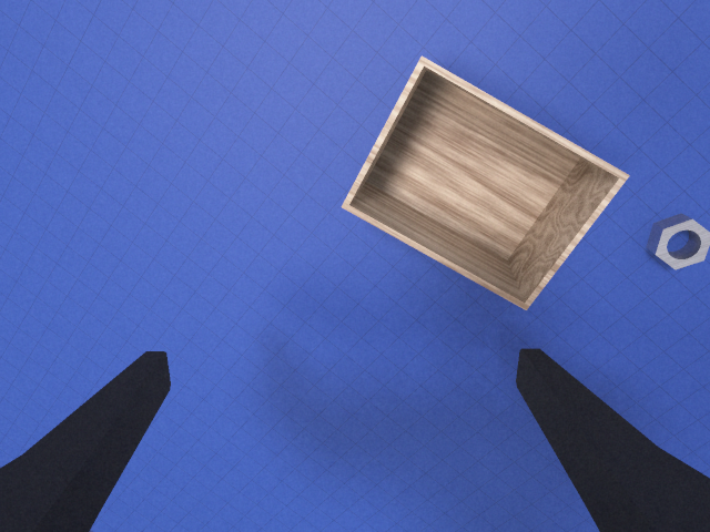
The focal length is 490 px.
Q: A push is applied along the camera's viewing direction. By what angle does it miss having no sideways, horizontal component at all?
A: About 22°
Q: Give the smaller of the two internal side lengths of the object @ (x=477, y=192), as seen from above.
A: About 0.044 m
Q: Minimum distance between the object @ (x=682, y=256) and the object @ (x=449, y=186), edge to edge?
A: About 0.034 m
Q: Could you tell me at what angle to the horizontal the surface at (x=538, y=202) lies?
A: About 1°
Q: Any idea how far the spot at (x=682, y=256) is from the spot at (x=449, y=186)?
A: About 0.085 m
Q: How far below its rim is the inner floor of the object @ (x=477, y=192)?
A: About 0.039 m
